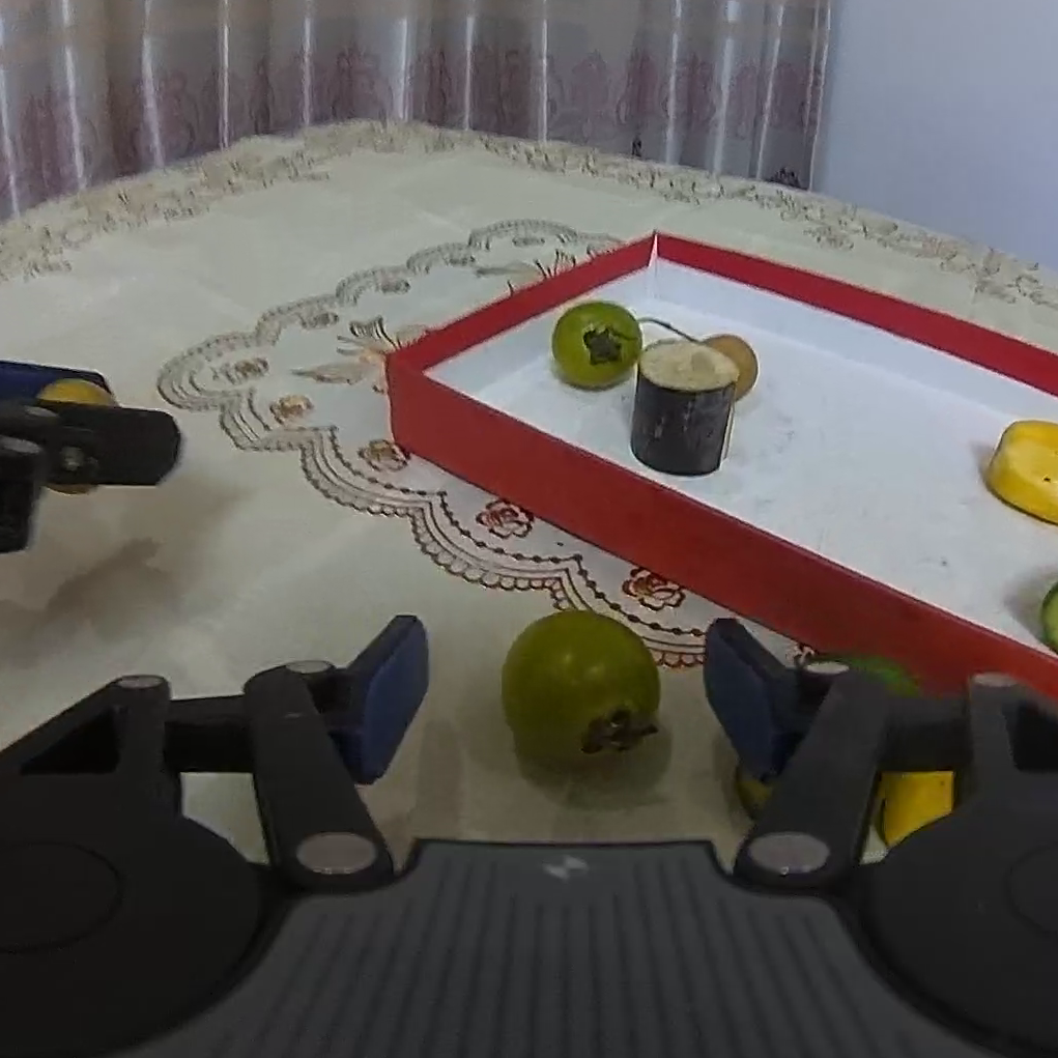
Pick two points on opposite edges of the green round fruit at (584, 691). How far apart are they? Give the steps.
Physical size ≈ 3.4 cm
Endpoints: (500, 701), (660, 683)
Apparent size = √((660 − 500)² + (701 − 683)²) = 161 px
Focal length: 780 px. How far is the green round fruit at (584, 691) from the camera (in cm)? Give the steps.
Depth = focal length × physical size / apparent size = 780 × 3.4 / 161 = 16.5 cm
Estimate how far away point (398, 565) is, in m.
0.218
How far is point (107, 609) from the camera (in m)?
0.188
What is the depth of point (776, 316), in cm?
35.3
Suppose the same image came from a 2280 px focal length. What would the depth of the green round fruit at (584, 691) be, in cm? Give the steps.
Depth = focal length × physical size / apparent size = 2280 × 3.4 / 161 = 48.1 cm
